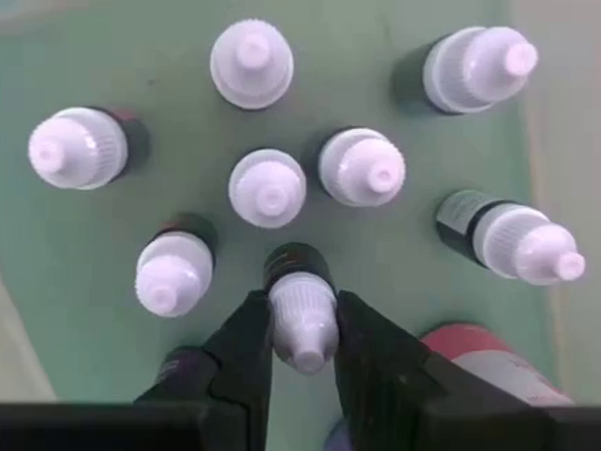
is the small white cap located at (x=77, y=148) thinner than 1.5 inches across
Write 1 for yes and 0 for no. 1
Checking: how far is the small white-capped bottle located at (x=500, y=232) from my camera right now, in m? Estimated at 0.105 metres.
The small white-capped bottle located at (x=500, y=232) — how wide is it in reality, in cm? Approximately 1.7 centimetres.
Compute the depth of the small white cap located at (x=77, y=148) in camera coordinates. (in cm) Approximately 9.2 centimetres.
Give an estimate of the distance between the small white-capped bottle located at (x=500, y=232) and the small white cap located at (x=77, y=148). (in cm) I'd say 9.7 centimetres.
